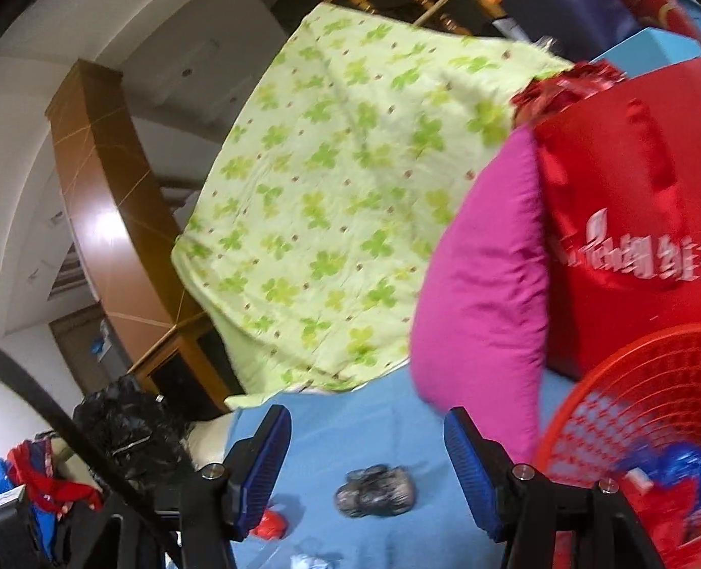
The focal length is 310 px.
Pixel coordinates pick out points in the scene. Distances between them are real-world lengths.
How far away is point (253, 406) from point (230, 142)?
40.20 inches

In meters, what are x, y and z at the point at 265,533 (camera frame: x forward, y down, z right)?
(0.360, 0.384, -0.143)

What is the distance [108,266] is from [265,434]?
4.626 ft

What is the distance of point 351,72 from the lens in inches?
31.96

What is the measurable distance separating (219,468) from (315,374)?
2.827 feet

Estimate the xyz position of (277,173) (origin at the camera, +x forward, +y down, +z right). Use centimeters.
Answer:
(108.5, -41.8, -26.9)

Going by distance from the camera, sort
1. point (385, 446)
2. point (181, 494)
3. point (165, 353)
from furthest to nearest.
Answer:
1. point (165, 353)
2. point (385, 446)
3. point (181, 494)

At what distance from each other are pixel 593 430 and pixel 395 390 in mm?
501

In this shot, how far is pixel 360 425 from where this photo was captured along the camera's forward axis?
56.8cm

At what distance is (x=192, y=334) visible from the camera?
3.557 ft

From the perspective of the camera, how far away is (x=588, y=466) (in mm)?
158

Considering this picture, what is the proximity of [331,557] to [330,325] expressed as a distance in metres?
0.750

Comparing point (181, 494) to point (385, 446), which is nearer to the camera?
point (181, 494)

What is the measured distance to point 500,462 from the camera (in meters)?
0.072

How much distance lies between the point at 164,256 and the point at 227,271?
0.333 m

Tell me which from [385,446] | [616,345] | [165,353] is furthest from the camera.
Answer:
[165,353]

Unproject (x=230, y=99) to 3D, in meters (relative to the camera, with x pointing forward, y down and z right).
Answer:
(2.823, -2.092, -1.327)

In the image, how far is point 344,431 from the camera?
0.578 meters

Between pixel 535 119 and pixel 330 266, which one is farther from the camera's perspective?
pixel 330 266

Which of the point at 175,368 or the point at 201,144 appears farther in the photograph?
the point at 201,144

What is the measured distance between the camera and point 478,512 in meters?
0.065

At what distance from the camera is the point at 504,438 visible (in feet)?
0.921

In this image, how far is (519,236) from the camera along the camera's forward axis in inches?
11.36
